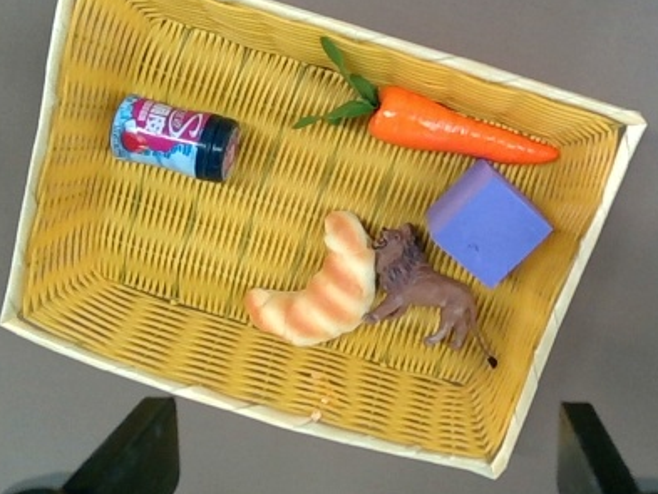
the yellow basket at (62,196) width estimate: 380mm
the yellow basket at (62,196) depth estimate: 467mm
